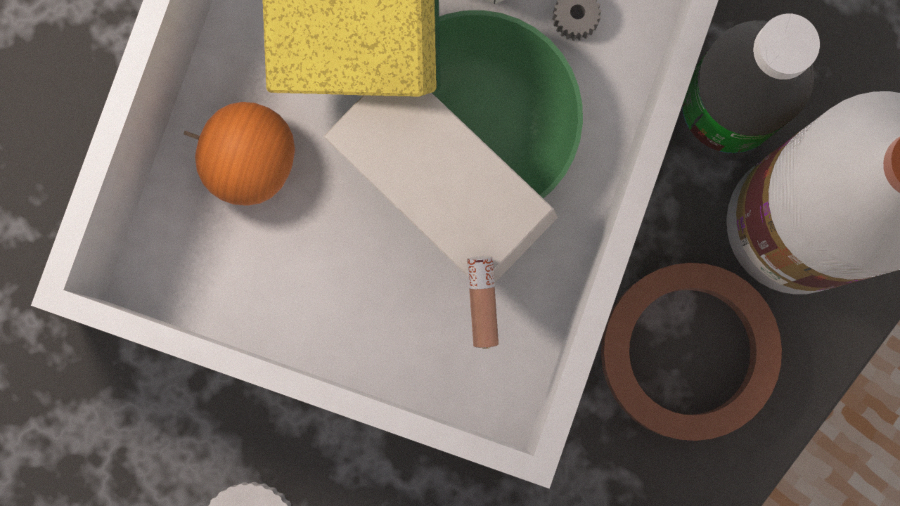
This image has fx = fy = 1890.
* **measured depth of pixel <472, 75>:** 115.3 centimeters
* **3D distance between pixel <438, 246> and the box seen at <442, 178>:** 3.9 centimeters
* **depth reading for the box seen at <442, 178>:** 107.1 centimeters
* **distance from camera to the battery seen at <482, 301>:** 104.9 centimeters
